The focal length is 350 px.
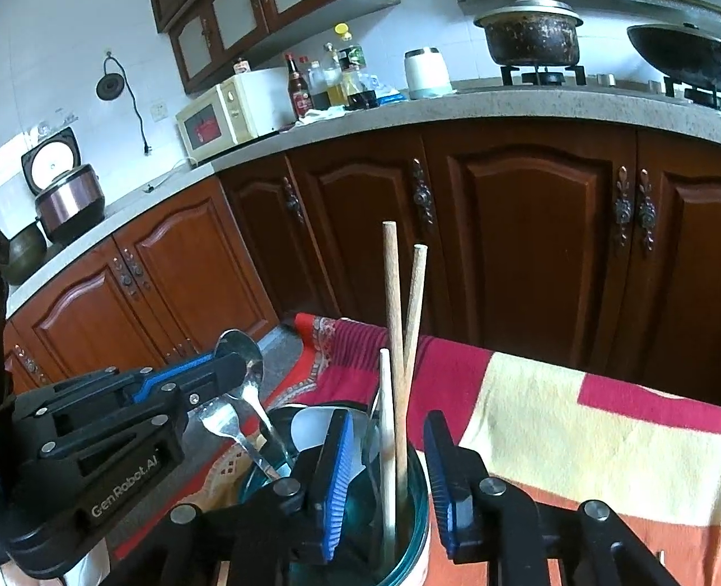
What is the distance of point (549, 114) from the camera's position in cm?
43.9

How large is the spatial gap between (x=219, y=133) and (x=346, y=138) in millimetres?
800

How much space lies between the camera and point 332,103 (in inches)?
38.50

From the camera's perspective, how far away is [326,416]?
189mm

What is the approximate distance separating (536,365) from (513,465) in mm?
96

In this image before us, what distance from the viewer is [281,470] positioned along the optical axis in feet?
0.645

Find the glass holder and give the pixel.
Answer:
(412, 530)

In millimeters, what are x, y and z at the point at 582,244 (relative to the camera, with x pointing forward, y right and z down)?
(538, 404, -100)

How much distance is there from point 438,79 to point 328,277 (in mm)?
648

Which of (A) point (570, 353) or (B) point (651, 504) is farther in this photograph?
(A) point (570, 353)

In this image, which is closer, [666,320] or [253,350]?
[253,350]

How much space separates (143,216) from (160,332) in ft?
1.267

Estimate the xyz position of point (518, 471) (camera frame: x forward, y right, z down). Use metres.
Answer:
(0.253, 0.139, 0.156)

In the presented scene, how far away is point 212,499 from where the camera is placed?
312mm

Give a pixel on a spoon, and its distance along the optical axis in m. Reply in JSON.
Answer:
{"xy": [254, 398], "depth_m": 0.178}

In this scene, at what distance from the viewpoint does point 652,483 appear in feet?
0.580

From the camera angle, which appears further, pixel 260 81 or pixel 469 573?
pixel 260 81

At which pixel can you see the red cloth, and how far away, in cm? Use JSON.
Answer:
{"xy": [603, 430], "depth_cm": 22.5}

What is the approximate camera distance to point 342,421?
106 mm

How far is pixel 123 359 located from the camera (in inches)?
36.16
